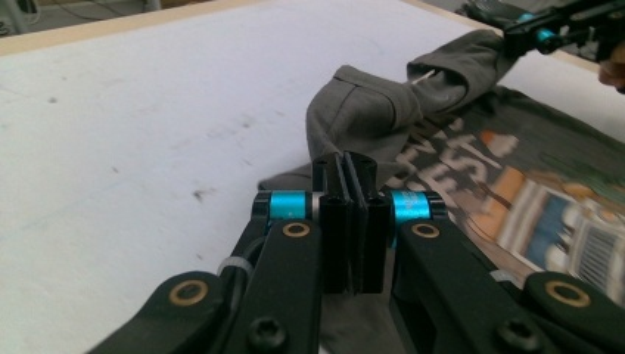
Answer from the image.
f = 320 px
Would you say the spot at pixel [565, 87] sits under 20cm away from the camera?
No
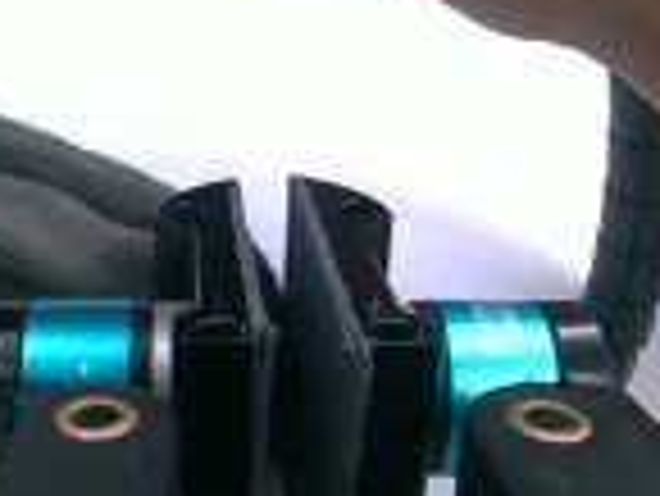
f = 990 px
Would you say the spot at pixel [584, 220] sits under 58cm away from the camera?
Yes
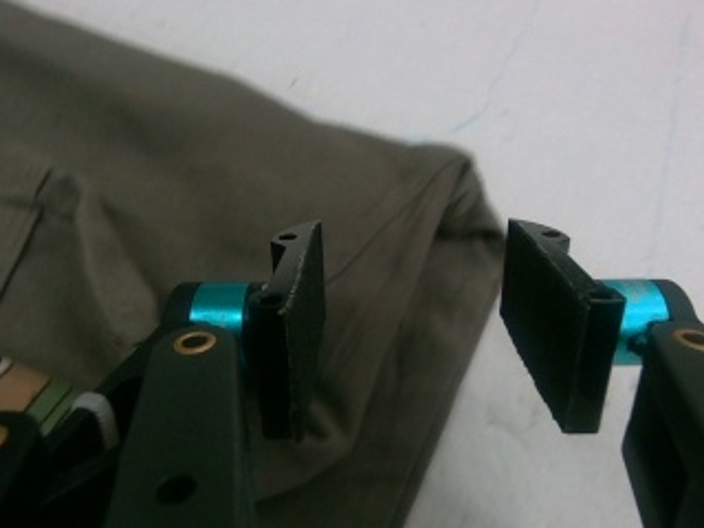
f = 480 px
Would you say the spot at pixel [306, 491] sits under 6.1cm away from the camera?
No
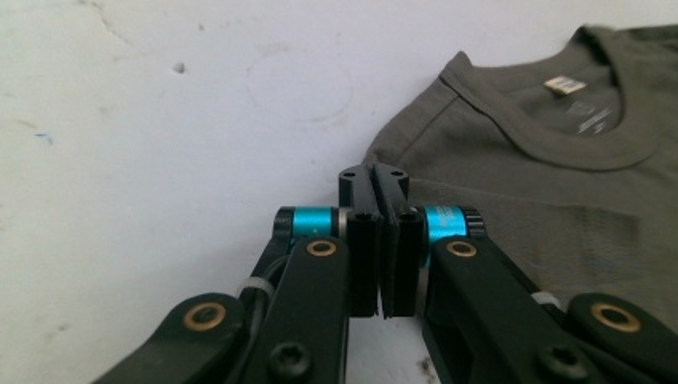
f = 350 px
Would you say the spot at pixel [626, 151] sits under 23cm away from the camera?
Yes
